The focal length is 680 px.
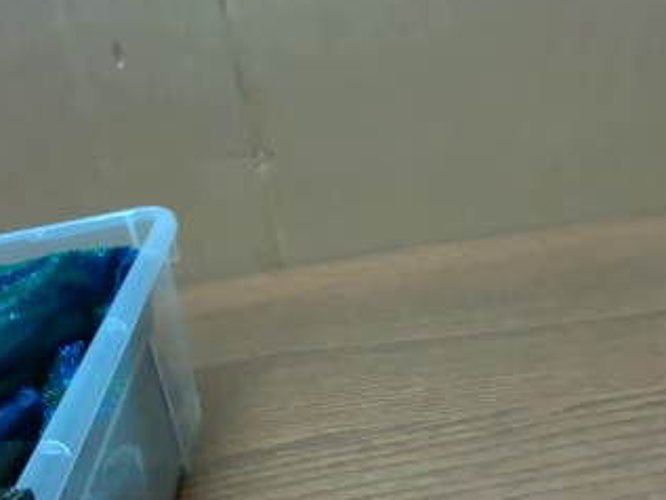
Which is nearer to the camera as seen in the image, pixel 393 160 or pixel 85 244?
pixel 85 244

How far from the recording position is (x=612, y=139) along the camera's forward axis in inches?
23.46

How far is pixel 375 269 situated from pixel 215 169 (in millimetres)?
171

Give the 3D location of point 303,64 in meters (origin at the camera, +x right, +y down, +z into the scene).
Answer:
(-0.024, -0.158, 0.588)

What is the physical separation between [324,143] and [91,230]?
245 mm

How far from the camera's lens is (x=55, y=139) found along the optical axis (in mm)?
621

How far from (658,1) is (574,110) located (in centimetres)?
10.6

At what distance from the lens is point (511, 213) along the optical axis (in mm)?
624

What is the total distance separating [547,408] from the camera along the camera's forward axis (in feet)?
1.284

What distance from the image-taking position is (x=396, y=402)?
16.78 inches

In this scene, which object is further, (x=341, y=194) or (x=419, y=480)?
(x=341, y=194)

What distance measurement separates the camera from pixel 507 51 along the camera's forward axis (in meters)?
0.575

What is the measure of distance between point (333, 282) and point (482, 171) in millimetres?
167

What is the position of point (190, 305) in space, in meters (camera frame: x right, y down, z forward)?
(-0.127, 0.050, 0.613)

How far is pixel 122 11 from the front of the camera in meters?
0.580

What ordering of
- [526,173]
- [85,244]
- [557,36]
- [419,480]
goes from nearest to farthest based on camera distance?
[419,480], [85,244], [557,36], [526,173]

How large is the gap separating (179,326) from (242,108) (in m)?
0.259

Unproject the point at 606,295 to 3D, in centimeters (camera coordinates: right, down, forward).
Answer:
(20.2, 3.4, 49.6)

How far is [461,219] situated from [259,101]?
0.210 m

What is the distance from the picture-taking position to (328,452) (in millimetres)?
393

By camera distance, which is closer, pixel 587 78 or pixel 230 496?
pixel 230 496

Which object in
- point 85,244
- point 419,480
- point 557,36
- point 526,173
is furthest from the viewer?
point 526,173

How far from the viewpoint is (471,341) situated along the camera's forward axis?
1.554ft
